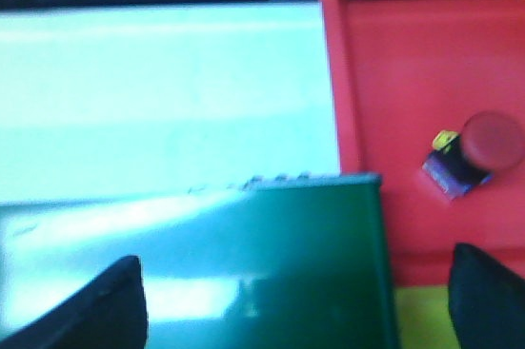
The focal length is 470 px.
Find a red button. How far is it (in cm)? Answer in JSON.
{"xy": [494, 140], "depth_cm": 27.1}
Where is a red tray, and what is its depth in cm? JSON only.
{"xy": [436, 43], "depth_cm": 37.5}
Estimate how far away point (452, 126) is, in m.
0.354
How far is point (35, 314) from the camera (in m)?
0.246
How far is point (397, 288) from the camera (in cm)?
31.8
